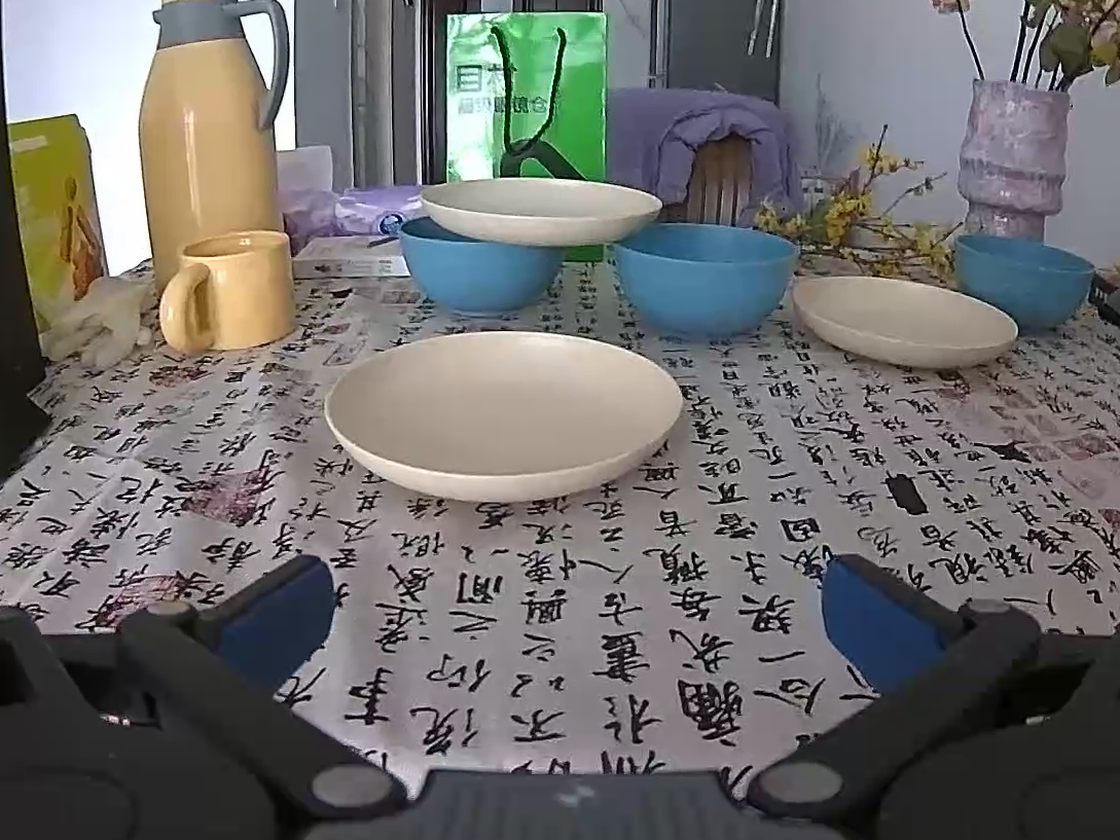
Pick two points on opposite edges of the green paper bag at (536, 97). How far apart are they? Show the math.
Actual span ≈ 16.6 cm
Opposite edges: (447, 97), (605, 97)
Apparent span = 605 - 447 = 158 px
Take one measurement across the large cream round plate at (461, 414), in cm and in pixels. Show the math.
Actual span ≈ 18.8 cm
Opposite edges: (326, 417), (679, 417)
Apparent span = 679 - 326 = 353 px
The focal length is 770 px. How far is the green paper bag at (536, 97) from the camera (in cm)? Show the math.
Depth = focal length * actual span / apparent span = 770 * 16.6 / 158 = 80.9 cm
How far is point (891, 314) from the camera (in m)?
0.643
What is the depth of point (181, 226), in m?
0.641
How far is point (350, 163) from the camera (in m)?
3.575
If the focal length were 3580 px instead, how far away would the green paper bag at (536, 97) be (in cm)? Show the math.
Depth = focal length * actual span / apparent span = 3580 * 16.6 / 158 = 376.1 cm
